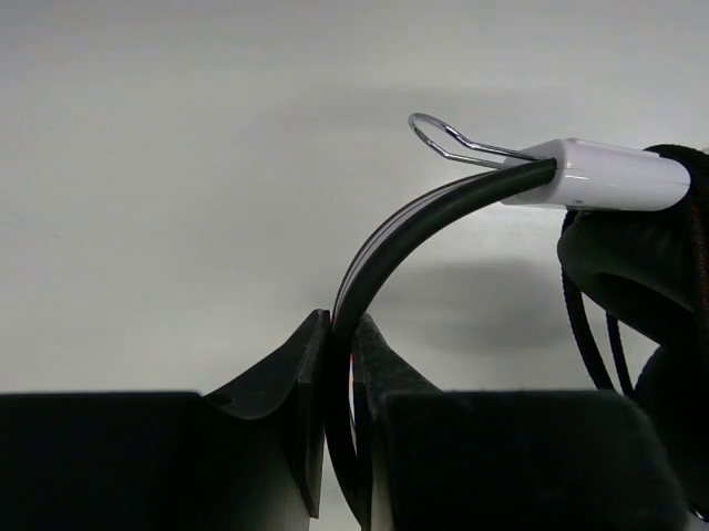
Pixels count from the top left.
The white slider at 604,177 — depth (centimeters)? Round it. Digits only.
11
Find the real distance, not the image one, between the headband at 410,227 and the white slider at 604,177. In centimeters, please. Round it. Digits only.
5
Please report the distance between the lens and the headband at 410,227. In centimeters, please. Round it. Digits only.
11
How far off is the spot at 181,260 from whoever took this picture (centimeters)? Round it. Digits only.
30
What is the distance between the spot at 58,23 and the spot at 233,274, measured point to point (centimeters)? Round it. Digits only.
24
camera to the spot at 233,274 distance pls
In centimeters, please. Round it. Digits only.
30
